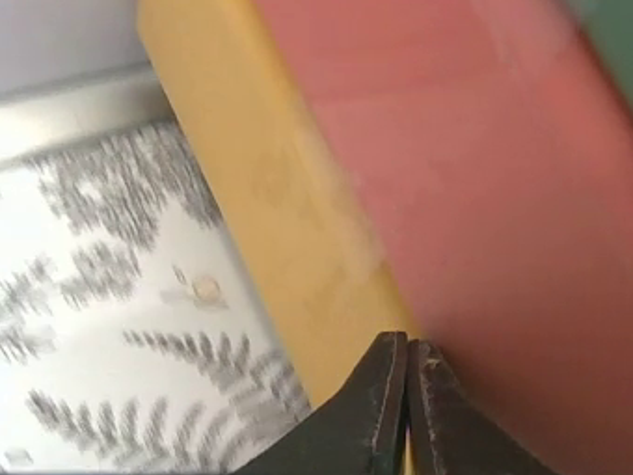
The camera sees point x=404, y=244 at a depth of 141 millimeters.
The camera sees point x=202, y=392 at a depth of 213 millimeters.
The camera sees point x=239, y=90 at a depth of 180 millimeters.
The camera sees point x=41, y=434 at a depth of 196 millimeters.
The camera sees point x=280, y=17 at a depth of 156 millimeters.
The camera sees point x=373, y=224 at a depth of 149 millimeters.
